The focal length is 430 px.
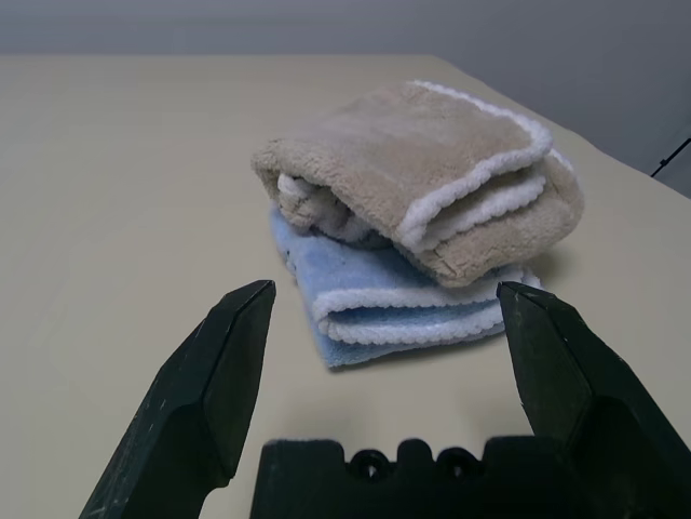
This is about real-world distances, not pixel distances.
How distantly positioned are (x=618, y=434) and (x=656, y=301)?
23.2 cm

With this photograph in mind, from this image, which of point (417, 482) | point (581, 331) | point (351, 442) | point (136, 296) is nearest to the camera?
point (417, 482)

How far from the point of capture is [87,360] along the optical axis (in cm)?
19.2

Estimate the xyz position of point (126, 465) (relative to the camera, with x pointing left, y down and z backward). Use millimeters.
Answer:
(33, 31, -66)

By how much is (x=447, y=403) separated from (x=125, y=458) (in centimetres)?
14.5

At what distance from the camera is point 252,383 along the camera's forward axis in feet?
0.345

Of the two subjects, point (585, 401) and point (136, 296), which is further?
point (136, 296)

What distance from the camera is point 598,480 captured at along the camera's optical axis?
0.254 feet

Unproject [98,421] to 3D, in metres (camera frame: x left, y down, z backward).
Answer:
(0.094, 0.061, -0.167)

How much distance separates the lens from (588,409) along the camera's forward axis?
0.077 m

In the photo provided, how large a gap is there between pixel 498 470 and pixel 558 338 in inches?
1.50

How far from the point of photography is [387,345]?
0.199m

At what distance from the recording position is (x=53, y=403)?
172 mm

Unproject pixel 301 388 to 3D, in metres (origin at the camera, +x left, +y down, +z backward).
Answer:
(0.016, 0.054, -0.186)

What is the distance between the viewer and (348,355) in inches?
7.66

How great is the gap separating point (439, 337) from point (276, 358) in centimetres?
7.7

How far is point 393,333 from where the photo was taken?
19.5 cm

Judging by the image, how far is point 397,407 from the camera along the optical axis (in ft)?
0.591

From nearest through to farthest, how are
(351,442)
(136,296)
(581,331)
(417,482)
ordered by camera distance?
(417,482) < (581,331) < (351,442) < (136,296)

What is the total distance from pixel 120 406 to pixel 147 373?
18 mm

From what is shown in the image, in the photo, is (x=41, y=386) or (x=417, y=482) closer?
(x=417, y=482)

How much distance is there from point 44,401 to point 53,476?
3.7cm

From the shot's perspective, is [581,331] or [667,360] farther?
[667,360]
